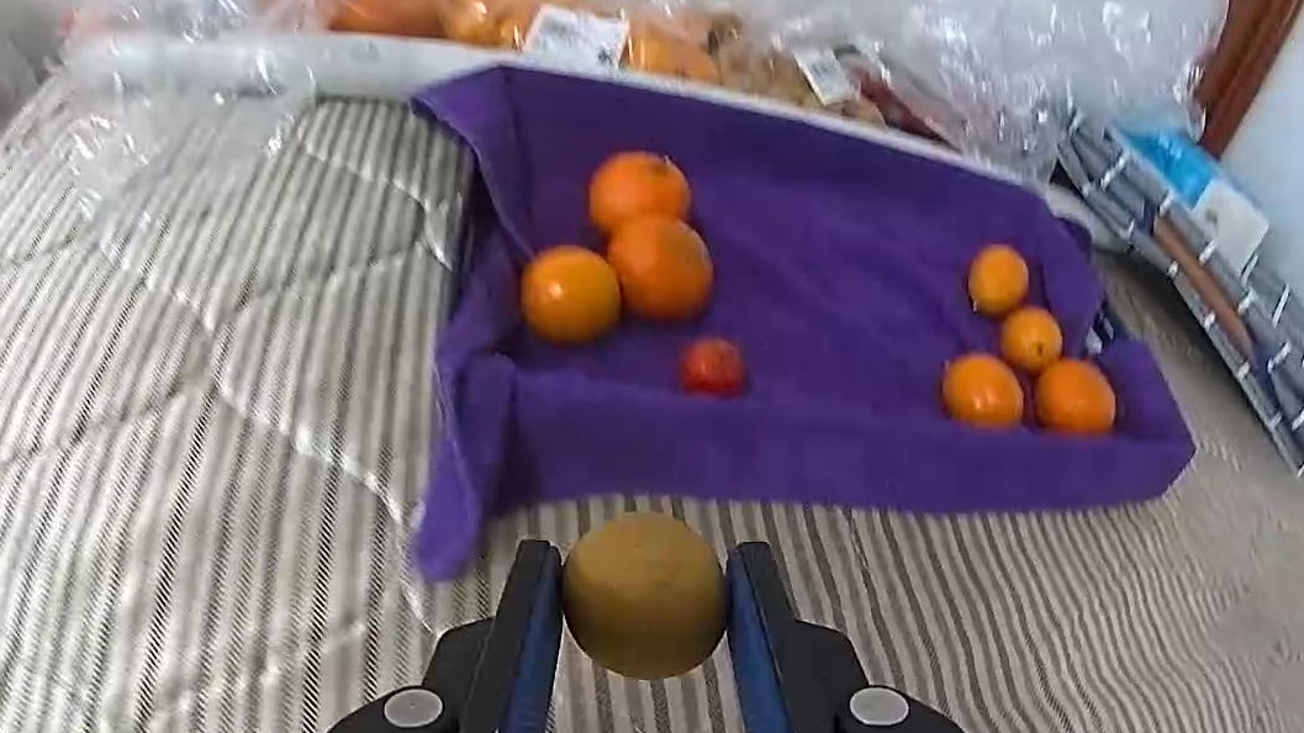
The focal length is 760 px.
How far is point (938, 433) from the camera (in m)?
0.245
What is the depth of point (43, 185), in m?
0.265
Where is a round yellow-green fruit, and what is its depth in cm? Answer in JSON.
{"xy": [643, 580], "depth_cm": 11.0}
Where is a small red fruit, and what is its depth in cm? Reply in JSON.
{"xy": [712, 363], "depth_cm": 26.0}
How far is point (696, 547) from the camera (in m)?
0.115
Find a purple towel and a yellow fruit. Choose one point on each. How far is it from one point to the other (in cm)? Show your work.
Purple towel: pixel (841, 246), depth ≈ 36.1 cm
Yellow fruit: pixel (568, 290), depth ≈ 25.8 cm
Difference in the image plane ≈ 12.8 cm
Depth difference = 36.1 − 25.8 = 10.3 cm
Total distance = √(difference in the image plane² + depth difference²) = √(12.8² + 10.3²) = 16.4 cm
